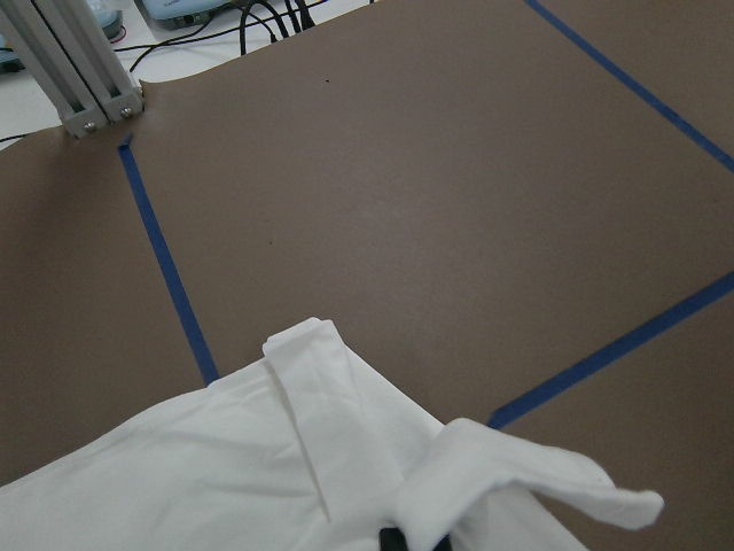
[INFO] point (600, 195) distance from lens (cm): 38.4
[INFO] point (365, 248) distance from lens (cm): 37.9
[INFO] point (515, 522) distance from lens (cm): 25.0
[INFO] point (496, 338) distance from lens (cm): 33.5
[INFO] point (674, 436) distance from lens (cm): 29.4
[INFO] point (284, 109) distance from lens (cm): 46.1
